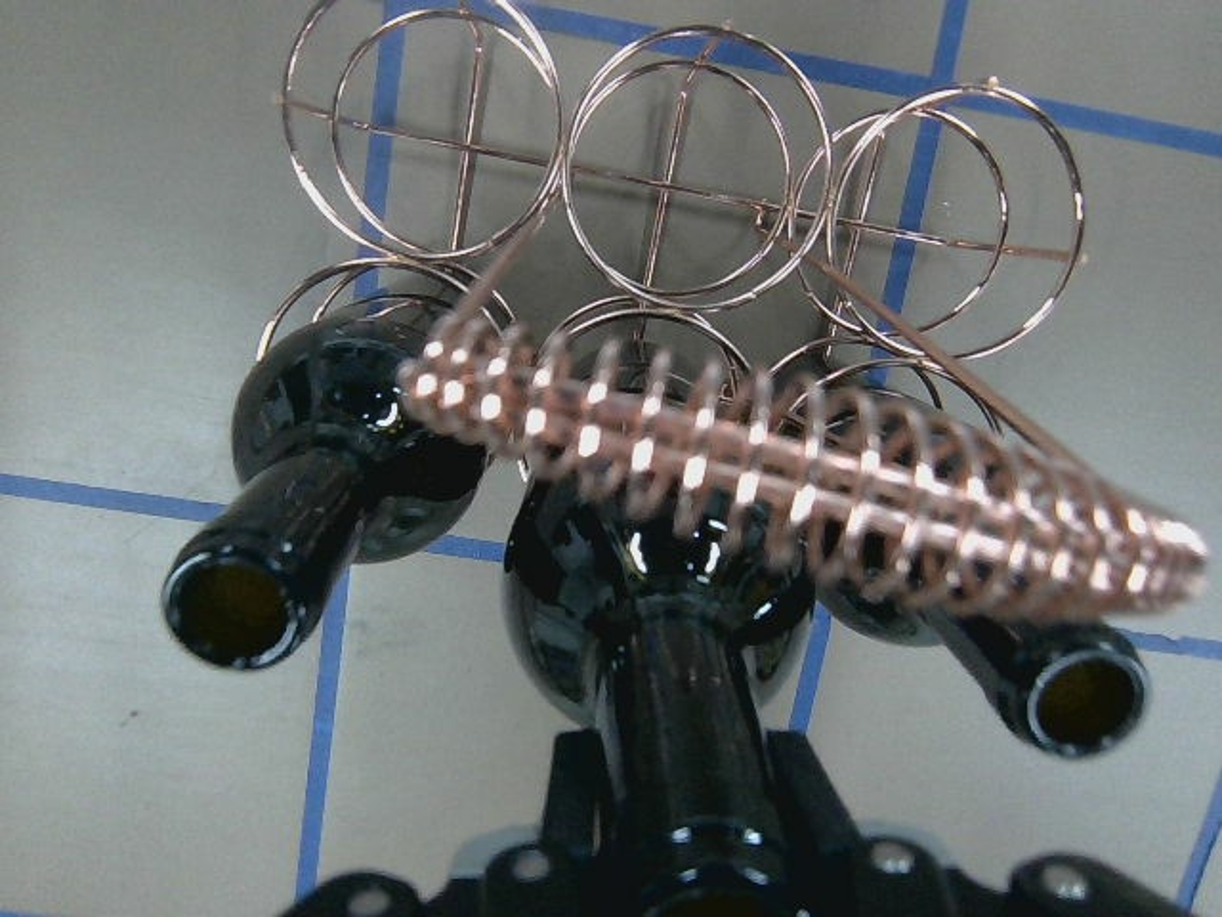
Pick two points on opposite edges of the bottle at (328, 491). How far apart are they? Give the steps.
Physical span ≈ 6.0 cm
Edge pixels: (244, 384), (381, 558)
Span in pixels = √((381 - 244)² + (558 - 384)²) = 221 px
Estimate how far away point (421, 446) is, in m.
0.23
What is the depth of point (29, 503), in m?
0.41
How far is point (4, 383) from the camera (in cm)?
39.7
